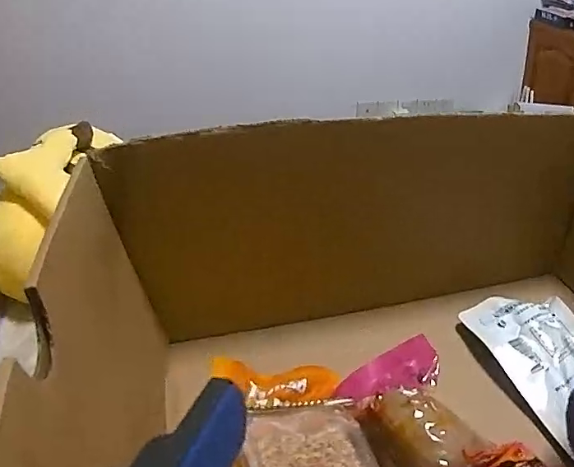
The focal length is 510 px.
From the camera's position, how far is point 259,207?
0.858ft

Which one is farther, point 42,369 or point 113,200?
point 113,200

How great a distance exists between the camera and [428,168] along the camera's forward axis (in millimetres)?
267

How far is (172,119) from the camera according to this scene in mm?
1855

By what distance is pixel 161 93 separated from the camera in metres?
1.792

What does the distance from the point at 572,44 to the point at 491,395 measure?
189.4 centimetres

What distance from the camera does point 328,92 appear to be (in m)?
1.926

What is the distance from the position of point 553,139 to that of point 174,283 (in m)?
0.237

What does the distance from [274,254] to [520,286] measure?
17.3 cm

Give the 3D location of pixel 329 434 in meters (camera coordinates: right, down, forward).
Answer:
(0.015, 0.081, 0.193)

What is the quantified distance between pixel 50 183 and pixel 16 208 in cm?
6.6

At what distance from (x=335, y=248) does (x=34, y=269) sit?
0.171m

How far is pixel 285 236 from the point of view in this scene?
273mm

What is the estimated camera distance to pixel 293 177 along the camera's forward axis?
0.257 m

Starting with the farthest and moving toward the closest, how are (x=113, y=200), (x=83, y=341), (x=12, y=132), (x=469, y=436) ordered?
(x=12, y=132) > (x=113, y=200) > (x=469, y=436) > (x=83, y=341)

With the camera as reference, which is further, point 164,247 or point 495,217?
point 495,217

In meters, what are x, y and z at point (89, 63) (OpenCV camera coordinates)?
(-0.744, -0.604, 1.668)

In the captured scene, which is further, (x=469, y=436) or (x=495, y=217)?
(x=495, y=217)

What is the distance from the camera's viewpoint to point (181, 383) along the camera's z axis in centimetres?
26.8

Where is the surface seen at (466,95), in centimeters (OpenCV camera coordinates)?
(75.4, -60.8, 202.7)

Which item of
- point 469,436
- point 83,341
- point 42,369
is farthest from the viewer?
point 469,436

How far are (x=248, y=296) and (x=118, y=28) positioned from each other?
1.654 m

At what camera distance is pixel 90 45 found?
1.639 m
